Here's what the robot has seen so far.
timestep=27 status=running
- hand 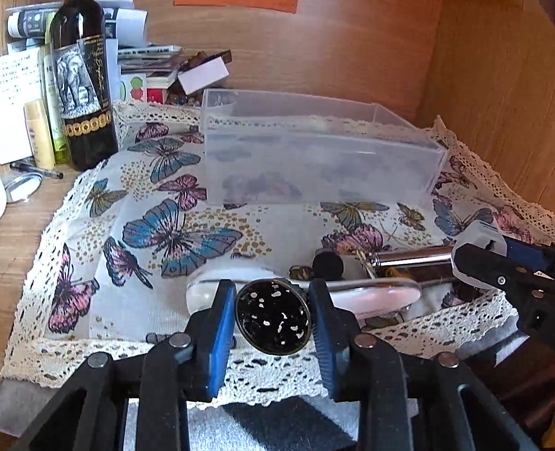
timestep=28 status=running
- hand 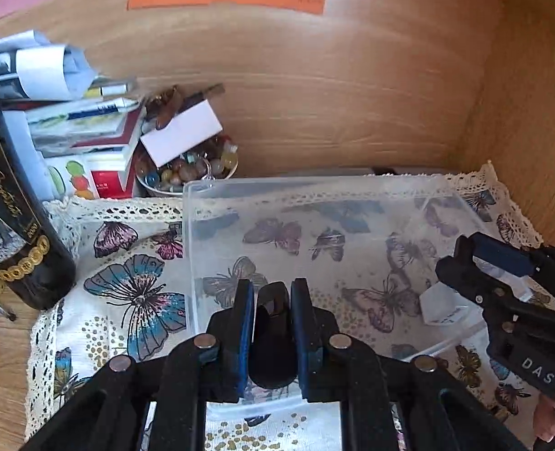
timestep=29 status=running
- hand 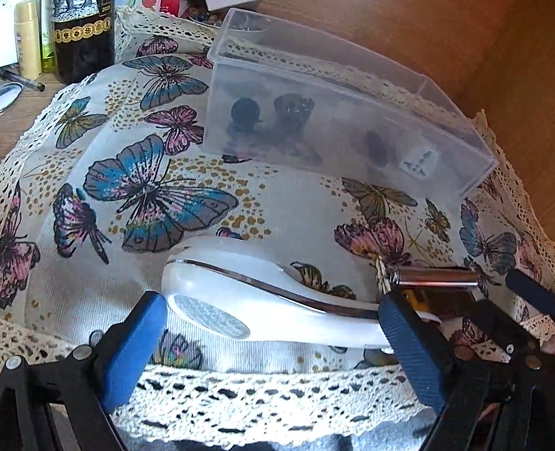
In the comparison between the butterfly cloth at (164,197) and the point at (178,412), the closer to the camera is the point at (178,412).
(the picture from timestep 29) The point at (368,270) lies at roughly 17.2 cm from the camera.
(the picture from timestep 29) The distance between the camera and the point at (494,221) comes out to 26.1 cm.
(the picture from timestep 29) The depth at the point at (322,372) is 12.4 cm.
